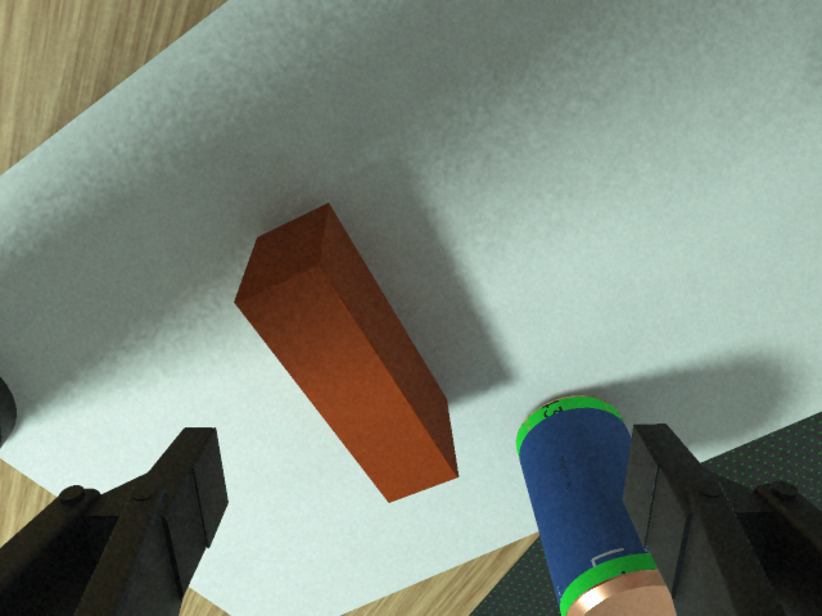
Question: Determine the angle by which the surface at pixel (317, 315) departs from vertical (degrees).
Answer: 90 degrees

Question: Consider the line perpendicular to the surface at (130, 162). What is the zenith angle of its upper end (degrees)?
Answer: 0 degrees

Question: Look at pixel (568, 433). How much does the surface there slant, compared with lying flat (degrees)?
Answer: 90 degrees

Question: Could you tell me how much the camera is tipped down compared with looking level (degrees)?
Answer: 57 degrees

